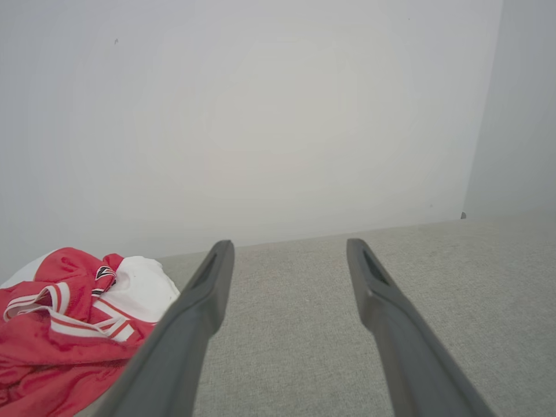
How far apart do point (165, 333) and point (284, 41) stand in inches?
21.76

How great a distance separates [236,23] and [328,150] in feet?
0.972

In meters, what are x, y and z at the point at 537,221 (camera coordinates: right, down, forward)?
(0.412, 0.021, 0.420)

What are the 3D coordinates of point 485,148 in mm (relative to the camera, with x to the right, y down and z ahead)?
(504, -146, 654)

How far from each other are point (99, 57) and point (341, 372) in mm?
570

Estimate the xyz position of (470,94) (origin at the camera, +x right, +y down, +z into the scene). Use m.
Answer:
(0.438, -0.261, 0.611)

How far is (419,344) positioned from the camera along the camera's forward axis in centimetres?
6.0

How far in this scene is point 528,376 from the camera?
0.708ft

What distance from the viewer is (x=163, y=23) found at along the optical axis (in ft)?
1.522

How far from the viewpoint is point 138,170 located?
1.839ft

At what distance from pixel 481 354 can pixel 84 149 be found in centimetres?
65.0

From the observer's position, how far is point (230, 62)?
50.6 centimetres

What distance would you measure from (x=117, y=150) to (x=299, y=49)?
0.386 metres

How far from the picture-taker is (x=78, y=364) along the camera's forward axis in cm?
24.6

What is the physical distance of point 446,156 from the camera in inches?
26.28

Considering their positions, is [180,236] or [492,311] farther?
[180,236]

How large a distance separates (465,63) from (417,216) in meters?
0.370

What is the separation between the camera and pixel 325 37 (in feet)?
1.689

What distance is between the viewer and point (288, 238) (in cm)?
68.2

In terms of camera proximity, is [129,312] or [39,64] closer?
[129,312]

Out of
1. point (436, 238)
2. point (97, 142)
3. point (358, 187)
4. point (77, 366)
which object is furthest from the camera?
point (358, 187)

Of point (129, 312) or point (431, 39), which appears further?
point (431, 39)

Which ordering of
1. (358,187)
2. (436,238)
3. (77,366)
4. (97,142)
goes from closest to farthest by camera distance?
(77,366) < (436,238) < (97,142) < (358,187)
